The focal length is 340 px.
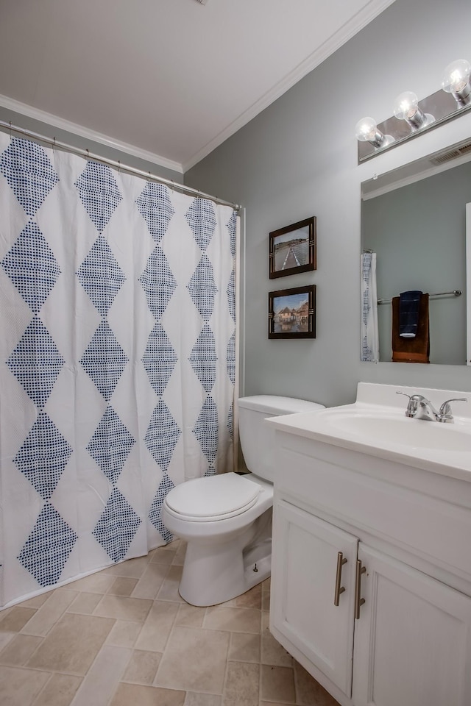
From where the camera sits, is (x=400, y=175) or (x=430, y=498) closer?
(x=430, y=498)

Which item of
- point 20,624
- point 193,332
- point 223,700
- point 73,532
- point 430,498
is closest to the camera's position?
point 430,498

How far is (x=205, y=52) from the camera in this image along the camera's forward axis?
1.60 meters

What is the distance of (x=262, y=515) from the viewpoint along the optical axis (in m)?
1.62

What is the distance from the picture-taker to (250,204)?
80.8 inches

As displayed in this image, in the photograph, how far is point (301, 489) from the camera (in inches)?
41.0

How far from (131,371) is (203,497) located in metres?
0.69

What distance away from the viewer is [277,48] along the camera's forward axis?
1.59 metres

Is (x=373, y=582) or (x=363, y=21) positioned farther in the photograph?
(x=363, y=21)

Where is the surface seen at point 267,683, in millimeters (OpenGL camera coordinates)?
(102, -1059, -1086)

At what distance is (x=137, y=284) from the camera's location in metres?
1.70

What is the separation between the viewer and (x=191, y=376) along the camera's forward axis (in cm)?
191

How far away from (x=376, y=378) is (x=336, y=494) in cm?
64

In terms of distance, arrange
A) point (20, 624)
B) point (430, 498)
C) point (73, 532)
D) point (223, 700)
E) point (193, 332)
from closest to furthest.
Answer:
point (430, 498), point (223, 700), point (20, 624), point (73, 532), point (193, 332)

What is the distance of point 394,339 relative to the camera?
1.34 m

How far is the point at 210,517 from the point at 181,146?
2.33 m

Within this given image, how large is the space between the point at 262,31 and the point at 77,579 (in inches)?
102

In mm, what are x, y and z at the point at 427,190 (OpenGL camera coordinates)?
(708, 597, -1248)

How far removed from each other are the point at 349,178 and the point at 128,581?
81.5 inches

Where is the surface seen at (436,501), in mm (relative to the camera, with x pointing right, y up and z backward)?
(435, -320, -732)

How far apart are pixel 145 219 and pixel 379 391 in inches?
54.3

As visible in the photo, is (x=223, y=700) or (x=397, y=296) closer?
(x=223, y=700)

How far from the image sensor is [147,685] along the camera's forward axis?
1070mm
